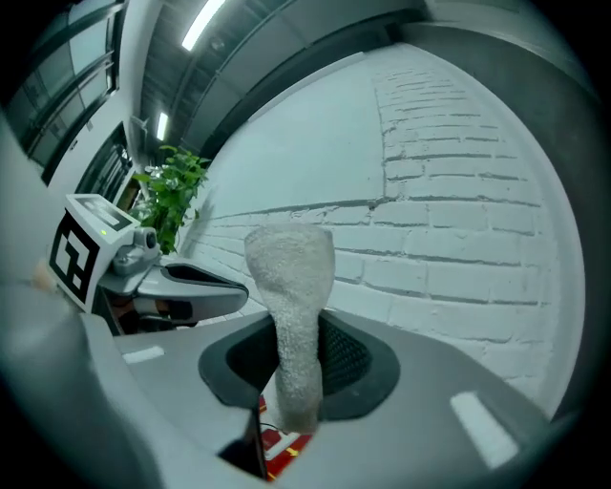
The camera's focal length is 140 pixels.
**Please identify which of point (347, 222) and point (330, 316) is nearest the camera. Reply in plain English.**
The nearer to the camera, of point (347, 222) and point (330, 316), is point (330, 316).

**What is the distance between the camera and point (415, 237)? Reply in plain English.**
Measured from the camera, point (415, 237) is 22.9 cm away.

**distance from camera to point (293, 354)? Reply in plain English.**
From where the picture was taken, point (293, 354) is about 7.8 cm away.

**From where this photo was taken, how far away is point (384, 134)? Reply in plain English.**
The camera is separated from point (384, 134) by 33.8 cm.

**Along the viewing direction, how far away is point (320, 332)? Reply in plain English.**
The range from the camera to point (320, 332) is 8.9 cm.

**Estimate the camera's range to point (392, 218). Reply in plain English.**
Measured from the camera, point (392, 218) is 26.6 cm away.

